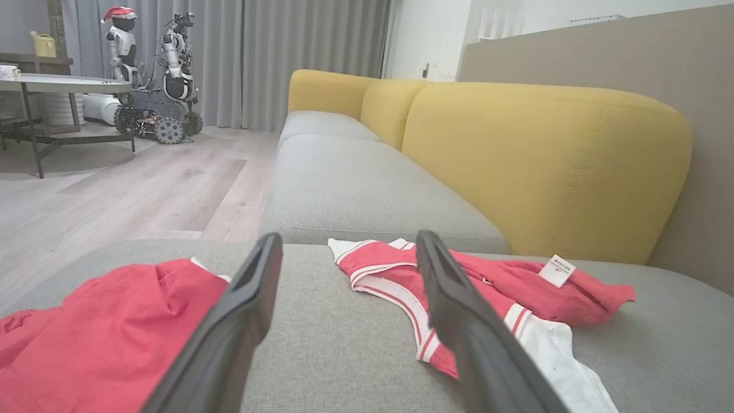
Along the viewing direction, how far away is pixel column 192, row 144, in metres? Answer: 2.649
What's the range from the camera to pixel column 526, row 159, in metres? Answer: 0.839
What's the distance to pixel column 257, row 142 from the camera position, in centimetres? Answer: 307.2
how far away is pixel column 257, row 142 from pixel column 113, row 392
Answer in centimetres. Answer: 306.0
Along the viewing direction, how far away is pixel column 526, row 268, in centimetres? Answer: 43.7
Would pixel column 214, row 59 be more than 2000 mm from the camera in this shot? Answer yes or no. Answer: Yes.
